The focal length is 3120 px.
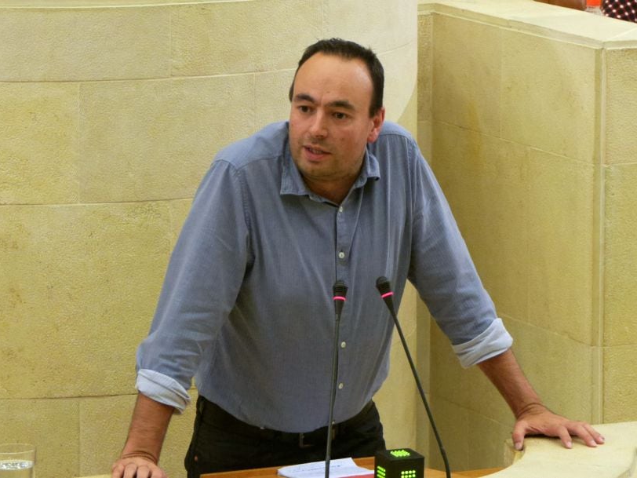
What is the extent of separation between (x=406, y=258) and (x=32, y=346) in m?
3.22

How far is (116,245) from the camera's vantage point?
1194 centimetres

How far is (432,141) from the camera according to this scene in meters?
14.6

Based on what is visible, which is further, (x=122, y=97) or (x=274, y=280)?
(x=122, y=97)

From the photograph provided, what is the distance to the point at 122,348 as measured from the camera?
39.9 ft

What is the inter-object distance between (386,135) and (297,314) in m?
0.61

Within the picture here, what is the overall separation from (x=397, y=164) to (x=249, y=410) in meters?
0.83

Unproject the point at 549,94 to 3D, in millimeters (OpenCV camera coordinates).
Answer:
(946, -591, 12742)

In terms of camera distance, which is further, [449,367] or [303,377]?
[449,367]

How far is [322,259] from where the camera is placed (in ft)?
28.6

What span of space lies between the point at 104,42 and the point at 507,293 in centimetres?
294

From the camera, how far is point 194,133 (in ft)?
39.1

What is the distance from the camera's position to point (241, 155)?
337 inches

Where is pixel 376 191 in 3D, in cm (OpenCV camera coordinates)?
(16, -14, 886)

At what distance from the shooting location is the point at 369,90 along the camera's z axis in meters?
8.61

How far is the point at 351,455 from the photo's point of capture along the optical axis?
924 cm

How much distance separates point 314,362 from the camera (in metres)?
8.93

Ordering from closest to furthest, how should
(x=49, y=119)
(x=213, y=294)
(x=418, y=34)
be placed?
(x=213, y=294) < (x=49, y=119) < (x=418, y=34)

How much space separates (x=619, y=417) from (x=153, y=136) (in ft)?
7.61

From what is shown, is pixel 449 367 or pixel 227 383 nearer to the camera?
pixel 227 383

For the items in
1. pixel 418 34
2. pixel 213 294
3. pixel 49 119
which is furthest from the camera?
pixel 418 34

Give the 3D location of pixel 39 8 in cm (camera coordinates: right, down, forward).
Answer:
(-102, -84, 1137)

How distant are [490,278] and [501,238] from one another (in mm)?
286
